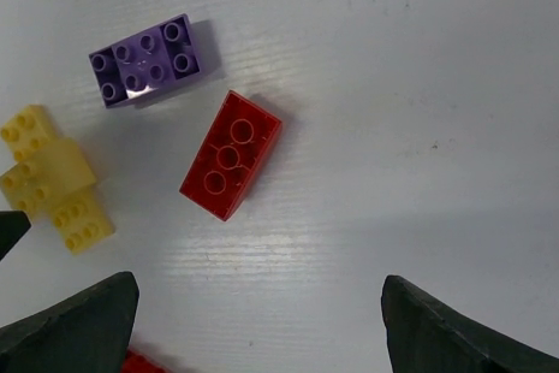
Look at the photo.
**Question:** Which way would a fan aimed from the red lego at <242, 137> at the yellow brick at <81, 221> push the air, left or right as seen by the camera?
(1) right
(2) left
**Answer:** (2) left

**Question:** If a bug swapped left and right in a detector, which object would it wrongly call the left one, the yellow brick at <81, 221> or the red lego at <242, 137>?
(1) the yellow brick
(2) the red lego
**Answer:** (2) the red lego

**Question:** Which half of the photo could be discarded by mistake without losing the purple lego at <150, 63>, left or right?
(1) left
(2) right
**Answer:** (2) right

